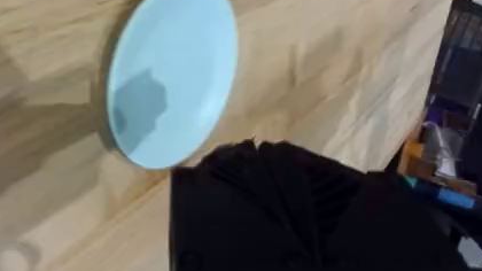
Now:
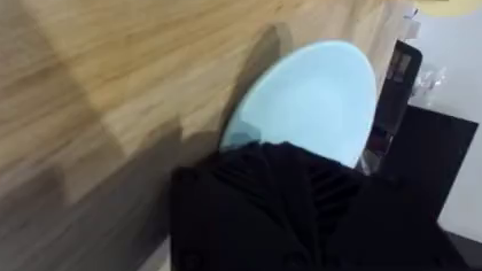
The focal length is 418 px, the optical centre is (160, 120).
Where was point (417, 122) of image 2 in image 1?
out of view
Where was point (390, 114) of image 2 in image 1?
[464, 86]
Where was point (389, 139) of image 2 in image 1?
[472, 116]
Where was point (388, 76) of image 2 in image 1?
[459, 43]
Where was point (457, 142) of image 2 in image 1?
out of view
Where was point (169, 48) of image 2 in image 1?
out of view
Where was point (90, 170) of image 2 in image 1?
out of view
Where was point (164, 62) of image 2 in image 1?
out of view
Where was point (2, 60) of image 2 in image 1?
out of view
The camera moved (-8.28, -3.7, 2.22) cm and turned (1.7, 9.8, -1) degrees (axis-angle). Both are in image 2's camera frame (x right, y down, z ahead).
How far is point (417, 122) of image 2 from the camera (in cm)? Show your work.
Same point in image 1: out of view, so can't triangulate
Estimated depth ≈ 227.5 cm
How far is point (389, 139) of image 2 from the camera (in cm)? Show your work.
Same point in image 1: (472, 116)
Lens distortion: small
Without the rotation = (472, 116) rotated by (-1.7, -9.8, 1) degrees = (372, 133)
Disparity in x = 372 - 389 = -17 px
Pixels from centre = 372 - 160 = 212 px
Depth = (focal length × move right - pixels from centre × move ahead) / disparity = (418 × (-8.28) - 212 × 2.22) / (-17) = (-3461.04 - 470.64) / (-17) = -3931.68 / (-17) = 231.3 cm
